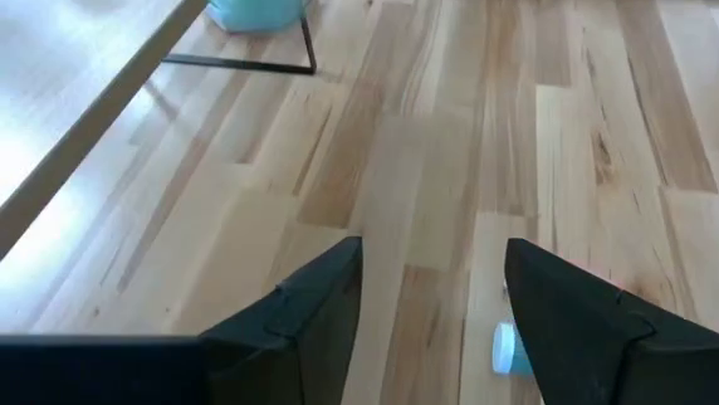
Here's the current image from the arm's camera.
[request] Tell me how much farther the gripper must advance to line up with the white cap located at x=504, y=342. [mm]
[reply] 83 millimeters
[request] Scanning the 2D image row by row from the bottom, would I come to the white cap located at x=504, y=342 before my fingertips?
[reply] Yes
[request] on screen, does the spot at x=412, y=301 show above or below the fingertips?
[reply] Below
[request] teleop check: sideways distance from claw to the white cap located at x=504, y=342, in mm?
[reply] Right by 44 millimeters
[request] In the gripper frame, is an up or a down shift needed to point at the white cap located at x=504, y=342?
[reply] Down
